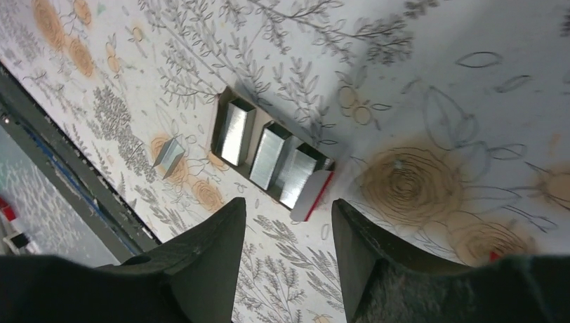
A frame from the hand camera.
Camera distance of the spot at pixel column 326, row 123? [cm] Number only.
Answer: 14.2
What's the z-distance of the spot at pixel column 210, row 286 from the camera? [cm] Number only.
Answer: 8.5
How far apart, point to point, are the spot at pixel column 115, row 97 and the spot at pixel column 498, row 97? [cm] Number only.
Answer: 24.3
Compute the depth of the spot at pixel column 498, row 97 in camera coordinates. [cm] Number only.
Answer: 10.1
Taking depth into account, what's the distance between the spot at pixel column 341, row 202 and the spot at pixel column 486, row 206? [cm] Number only.
Answer: 5.7
Say the depth of the spot at pixel column 523, row 25. [cm] Number only.
Answer: 9.1
